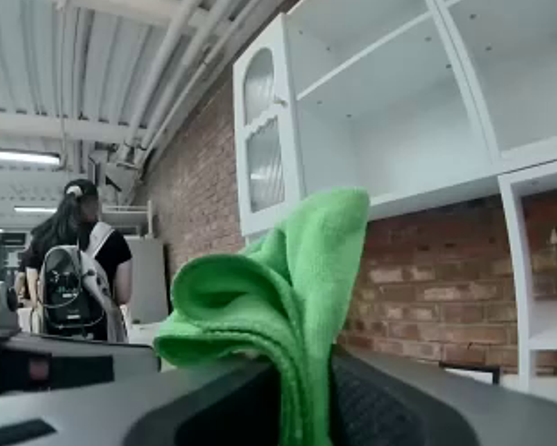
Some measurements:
Depth reading at the cloth at (276, 292) in centimeters?

11

How far back from the lens is the point at (162, 52) in centimeters?

161

What distance is the point at (231, 154) from the camera at in centimeters?

168

How far from the camera would you say the point at (276, 321) is in centimeters?

10

Tell me if the point at (514, 144) is beyond 18 centimetres from the camera.

yes

please estimate depth for the point at (104, 27)
Use centimeters.

169

